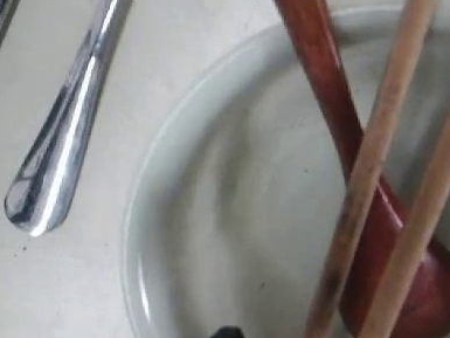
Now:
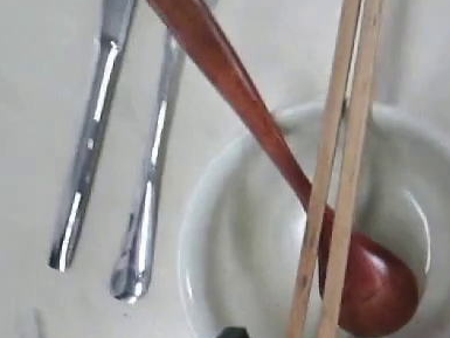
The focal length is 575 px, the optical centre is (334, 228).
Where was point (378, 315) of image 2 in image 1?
[409, 331]
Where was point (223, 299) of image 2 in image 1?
[185, 268]
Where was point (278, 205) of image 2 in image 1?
[291, 143]
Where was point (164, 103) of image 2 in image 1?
out of view
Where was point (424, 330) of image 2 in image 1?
out of view
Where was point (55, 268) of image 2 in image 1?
out of view
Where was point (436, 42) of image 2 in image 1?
out of view
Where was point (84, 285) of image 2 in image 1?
out of view
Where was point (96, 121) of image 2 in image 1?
out of view
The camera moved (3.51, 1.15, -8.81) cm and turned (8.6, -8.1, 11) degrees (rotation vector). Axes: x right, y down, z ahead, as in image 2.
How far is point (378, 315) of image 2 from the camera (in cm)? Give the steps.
Match in image 1: (409, 331)
Lens distortion: small
Without the rotation = (409, 331) rotated by (-8.6, 8.1, -11) degrees = (527, 402)
Disparity in x = 527 - 378 = 149 px
Pixels from centre = 527 - 334 = 193 px
Depth = (focal length · move right - pixels from centre · move ahead) / disparity = (575 · 3.51 - 193 · (-8.81)) / 149 = (2018.25 - (-1700.33)) / 149 = 3718.58 / 149 = 25.0 cm
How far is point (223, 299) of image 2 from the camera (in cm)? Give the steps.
Match in image 1: (185, 268)
Lens distortion: small
Without the rotation = (185, 268) rotated by (-8.6, 8.1, -11) degrees = (285, 374)
Disparity in y = 374 - 299 = 75 px
Pixels from centre = 374 - 228 = 146 px
Depth = (focal length · move down - pixels from centre · move ahead) / disparity = (575 · 1.15 - 146 · (-8.81)) / 75 = (661.25 - (-1286.26)) / 75 = 1947.51 / 75 = 26.0 cm
